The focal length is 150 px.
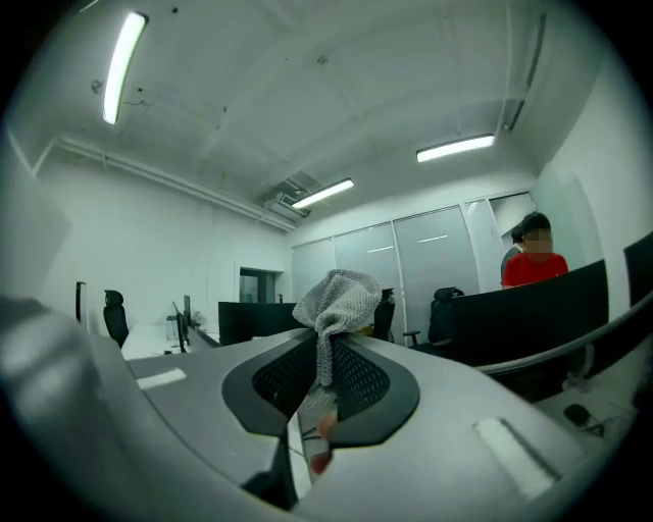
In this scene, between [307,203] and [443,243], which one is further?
[307,203]

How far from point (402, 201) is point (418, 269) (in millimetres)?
1193

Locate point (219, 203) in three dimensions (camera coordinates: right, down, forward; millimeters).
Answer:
(-1798, -869, 2207)

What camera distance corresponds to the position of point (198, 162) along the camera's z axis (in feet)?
6.061

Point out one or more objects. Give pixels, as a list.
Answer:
- grey knit cloth (333, 299)

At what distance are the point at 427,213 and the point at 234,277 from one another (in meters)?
3.505

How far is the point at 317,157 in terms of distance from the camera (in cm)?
227.9

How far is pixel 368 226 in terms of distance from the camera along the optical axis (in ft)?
8.817

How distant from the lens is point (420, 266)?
212.9 cm

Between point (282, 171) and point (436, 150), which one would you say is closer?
point (436, 150)

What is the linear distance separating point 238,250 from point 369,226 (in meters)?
2.508

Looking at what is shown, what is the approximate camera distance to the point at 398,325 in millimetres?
2138

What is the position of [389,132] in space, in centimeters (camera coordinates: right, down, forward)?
(102.2, -202.0, 201.8)

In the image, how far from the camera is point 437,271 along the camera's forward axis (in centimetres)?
198.8

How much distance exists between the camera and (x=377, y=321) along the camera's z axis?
5.323 feet

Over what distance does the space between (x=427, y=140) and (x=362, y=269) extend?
2.664 m

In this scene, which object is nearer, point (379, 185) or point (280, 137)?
point (280, 137)

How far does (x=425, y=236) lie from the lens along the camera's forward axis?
7.060 feet
